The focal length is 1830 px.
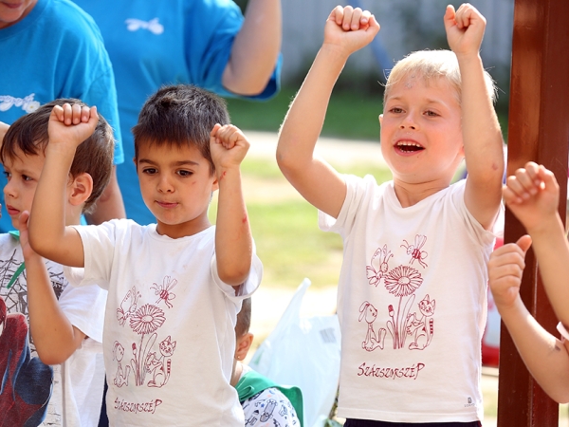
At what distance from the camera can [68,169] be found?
4.57 meters

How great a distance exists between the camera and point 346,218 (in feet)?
15.4

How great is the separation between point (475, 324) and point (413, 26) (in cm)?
2791

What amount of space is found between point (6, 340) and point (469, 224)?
1.33 meters

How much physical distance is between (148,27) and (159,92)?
1440mm

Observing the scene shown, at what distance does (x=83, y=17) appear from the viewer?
227 inches

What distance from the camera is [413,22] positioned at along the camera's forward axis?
32.2 meters

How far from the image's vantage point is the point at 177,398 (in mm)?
4470

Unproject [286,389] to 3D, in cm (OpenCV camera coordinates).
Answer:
(1, 58, 600)

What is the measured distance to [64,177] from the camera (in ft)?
14.9

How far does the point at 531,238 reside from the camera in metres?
3.80

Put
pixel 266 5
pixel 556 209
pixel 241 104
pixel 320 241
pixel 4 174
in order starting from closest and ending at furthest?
pixel 556 209, pixel 4 174, pixel 266 5, pixel 320 241, pixel 241 104

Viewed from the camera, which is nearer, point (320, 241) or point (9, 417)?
point (9, 417)

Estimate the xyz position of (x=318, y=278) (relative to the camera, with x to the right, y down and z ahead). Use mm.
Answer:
(263, 508, 14301)

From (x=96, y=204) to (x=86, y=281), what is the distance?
0.87 metres

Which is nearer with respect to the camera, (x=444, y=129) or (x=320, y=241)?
(x=444, y=129)

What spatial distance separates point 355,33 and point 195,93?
25.8 inches

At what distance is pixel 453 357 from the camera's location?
4.34 m

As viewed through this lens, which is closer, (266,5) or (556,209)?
(556,209)

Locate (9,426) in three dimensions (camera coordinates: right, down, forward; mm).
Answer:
(-726, 561, 4812)

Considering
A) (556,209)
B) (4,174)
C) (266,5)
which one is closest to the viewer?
(556,209)

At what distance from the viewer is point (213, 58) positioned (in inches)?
266

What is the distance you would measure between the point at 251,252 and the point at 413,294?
0.40 metres
